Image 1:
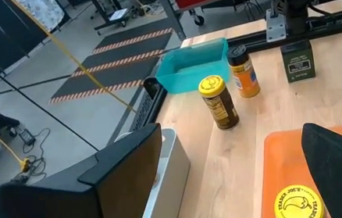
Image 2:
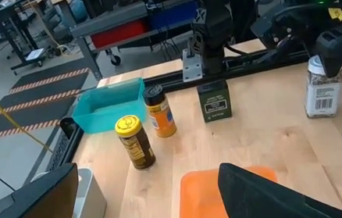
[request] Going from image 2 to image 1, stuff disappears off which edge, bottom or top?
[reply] top
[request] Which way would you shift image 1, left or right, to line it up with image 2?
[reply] left
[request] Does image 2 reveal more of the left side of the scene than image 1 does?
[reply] no
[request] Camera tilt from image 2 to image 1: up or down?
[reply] down
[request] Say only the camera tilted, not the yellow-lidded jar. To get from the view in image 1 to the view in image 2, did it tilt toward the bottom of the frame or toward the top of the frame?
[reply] toward the top of the frame
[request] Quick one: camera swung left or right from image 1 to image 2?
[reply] right
